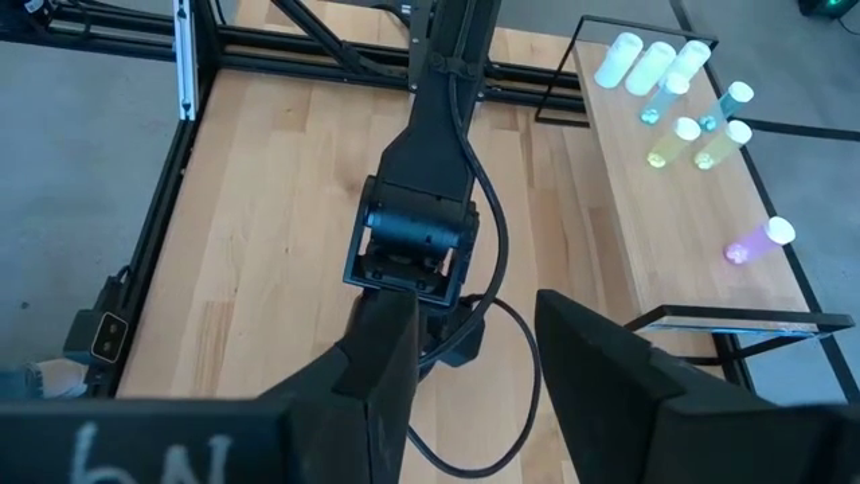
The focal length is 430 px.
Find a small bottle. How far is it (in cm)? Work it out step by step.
Location: (669, 145)
Edge pixels: (651, 164), (693, 121)
Size in pixels = sqrt((693 - 651)^2 + (164 - 121)^2) = 60 px
Real size: about 6.4 cm
Depth = focal length * real size / size in pixels = 430 * 6.4 / 60 = 45.9 cm
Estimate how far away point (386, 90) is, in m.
0.69
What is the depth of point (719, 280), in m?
0.45
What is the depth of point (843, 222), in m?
1.97
